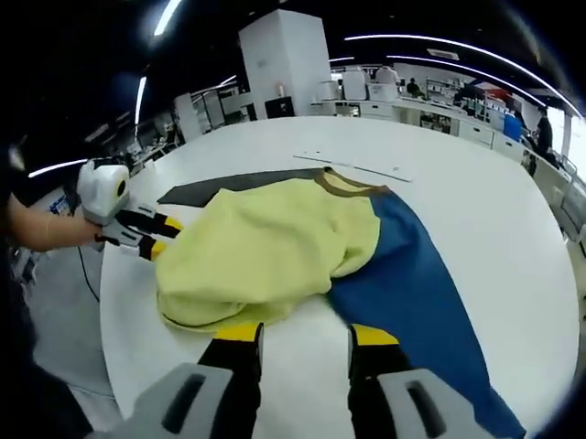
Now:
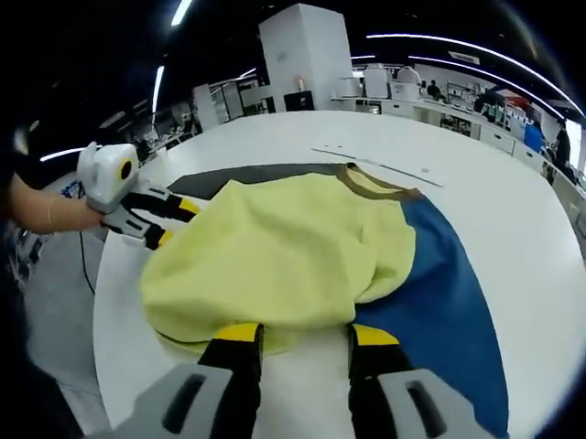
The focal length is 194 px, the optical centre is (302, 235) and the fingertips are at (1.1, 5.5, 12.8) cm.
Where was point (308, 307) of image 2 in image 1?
[294, 284]
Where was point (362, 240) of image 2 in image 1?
[336, 231]
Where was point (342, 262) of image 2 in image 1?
[319, 249]
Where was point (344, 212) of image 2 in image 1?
[321, 210]
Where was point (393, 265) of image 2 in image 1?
[360, 247]
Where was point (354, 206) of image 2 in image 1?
[329, 204]
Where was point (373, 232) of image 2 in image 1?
[344, 224]
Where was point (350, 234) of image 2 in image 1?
[325, 227]
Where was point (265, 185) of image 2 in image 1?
[252, 191]
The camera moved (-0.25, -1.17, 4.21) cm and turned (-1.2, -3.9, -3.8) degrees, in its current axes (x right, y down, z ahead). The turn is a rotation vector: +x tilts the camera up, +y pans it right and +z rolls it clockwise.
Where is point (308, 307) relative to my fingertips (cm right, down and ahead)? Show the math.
Match in image 1: (294, 284)
Lens distortion: too large to triangulate
Depth ≈ 11.6 cm
Right of the camera ≈ 0.4 cm
Down from the camera ≈ 4.5 cm
Offset = (right, down, depth) - fingertips = (0.4, 4.5, 11.6) - (1.1, 5.5, 12.8) = (-0.7, -1.0, -1.2) cm
Between the fingers? maybe
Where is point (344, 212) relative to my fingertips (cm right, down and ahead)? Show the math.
Match in image 1: (321, 210)
Lens distortion: small
With the camera's turn undone = (321, 210) rotated by (1.2, 3.9, 3.8) degrees = (336, 207)
Shift in x = 336 - 344 = -8 px, too small to triangulate
Depth ≈ 21.3 cm
Right of the camera ≈ 4.8 cm
Down from the camera ≈ -2.6 cm
Offset = (right, down, depth) - fingertips = (4.8, -2.6, 21.3) - (1.1, 5.5, 12.8) = (3.7, -8.1, 8.5) cm
Between the fingers? no
